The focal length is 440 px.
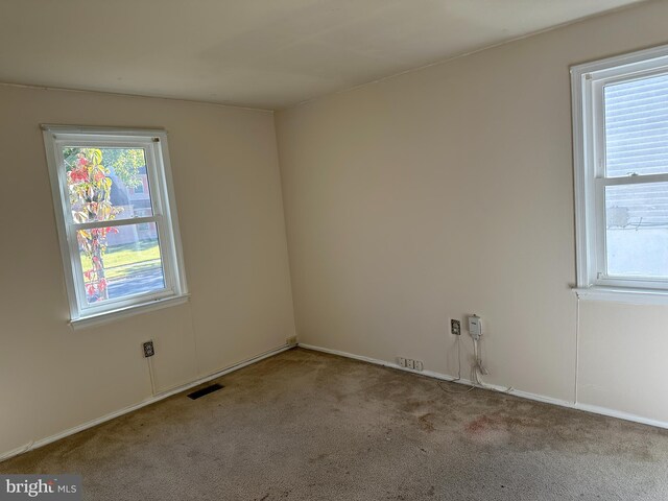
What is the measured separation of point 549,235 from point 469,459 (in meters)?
1.40

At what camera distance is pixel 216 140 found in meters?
3.74

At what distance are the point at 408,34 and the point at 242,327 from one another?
274 cm

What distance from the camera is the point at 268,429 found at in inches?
110

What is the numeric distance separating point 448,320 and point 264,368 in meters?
1.66

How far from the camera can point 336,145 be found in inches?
147

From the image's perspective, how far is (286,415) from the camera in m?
2.97

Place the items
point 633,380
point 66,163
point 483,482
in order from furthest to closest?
point 66,163, point 633,380, point 483,482

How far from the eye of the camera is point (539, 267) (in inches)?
109

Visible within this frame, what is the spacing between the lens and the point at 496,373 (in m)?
3.04

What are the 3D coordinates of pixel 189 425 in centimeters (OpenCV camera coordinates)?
(-97, 117, 294)

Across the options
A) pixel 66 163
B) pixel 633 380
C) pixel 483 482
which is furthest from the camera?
pixel 66 163

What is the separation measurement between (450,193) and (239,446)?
215 centimetres

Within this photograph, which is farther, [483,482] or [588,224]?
[588,224]

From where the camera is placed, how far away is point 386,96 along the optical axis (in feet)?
10.9

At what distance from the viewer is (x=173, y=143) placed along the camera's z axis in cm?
348

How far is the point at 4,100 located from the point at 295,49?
5.98ft

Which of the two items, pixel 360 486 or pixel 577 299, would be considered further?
pixel 577 299

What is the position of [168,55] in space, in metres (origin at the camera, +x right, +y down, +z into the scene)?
(-0.93, -1.09, 2.46)

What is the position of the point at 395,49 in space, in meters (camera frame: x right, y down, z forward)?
(0.37, -1.23, 2.68)

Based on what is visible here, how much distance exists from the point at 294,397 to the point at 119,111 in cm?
245

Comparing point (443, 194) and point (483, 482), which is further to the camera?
point (443, 194)

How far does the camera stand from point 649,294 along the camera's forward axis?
2.40 metres
